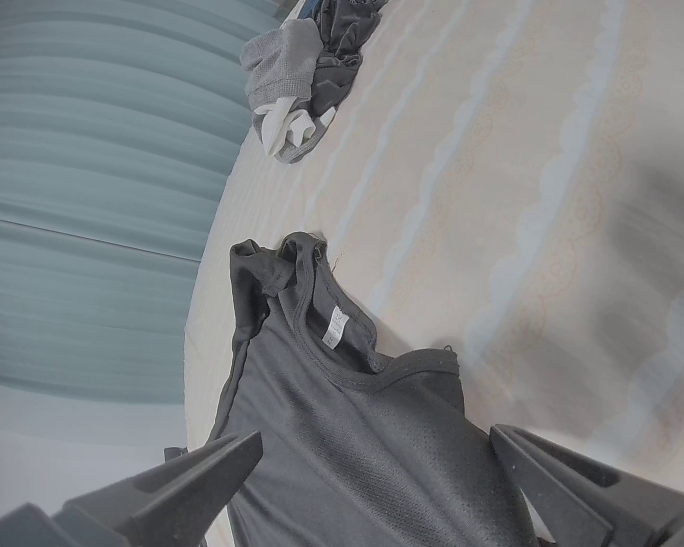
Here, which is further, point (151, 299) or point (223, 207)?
point (151, 299)

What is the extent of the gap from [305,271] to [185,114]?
149.5 cm

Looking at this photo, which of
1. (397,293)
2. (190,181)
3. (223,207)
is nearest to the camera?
(397,293)

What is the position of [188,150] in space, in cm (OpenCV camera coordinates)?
(-86.5, -70.4, 124.3)

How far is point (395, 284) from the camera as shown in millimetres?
159

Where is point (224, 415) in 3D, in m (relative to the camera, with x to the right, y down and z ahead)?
(-0.204, 0.231, 0.362)

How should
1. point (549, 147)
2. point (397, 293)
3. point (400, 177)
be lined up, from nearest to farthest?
point (549, 147), point (397, 293), point (400, 177)

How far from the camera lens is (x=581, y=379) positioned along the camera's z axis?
6.5 centimetres

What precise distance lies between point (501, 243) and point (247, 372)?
339 mm

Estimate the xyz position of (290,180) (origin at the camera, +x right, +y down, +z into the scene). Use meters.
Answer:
(-0.077, -0.137, 0.362)

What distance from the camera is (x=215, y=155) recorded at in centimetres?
132.7

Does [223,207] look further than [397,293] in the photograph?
Yes

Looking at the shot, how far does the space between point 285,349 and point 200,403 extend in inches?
25.44

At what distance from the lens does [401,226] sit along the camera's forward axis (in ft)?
0.544

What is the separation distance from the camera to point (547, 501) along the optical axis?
3.7cm

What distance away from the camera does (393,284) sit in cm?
15.9

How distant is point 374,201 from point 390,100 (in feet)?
0.369

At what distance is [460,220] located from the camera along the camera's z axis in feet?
0.426

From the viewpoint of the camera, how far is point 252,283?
268 millimetres

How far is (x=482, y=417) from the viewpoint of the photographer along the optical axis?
3.68 inches

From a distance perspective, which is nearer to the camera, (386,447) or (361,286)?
(386,447)

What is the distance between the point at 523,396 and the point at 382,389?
2.70 inches

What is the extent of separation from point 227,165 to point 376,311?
5.103ft
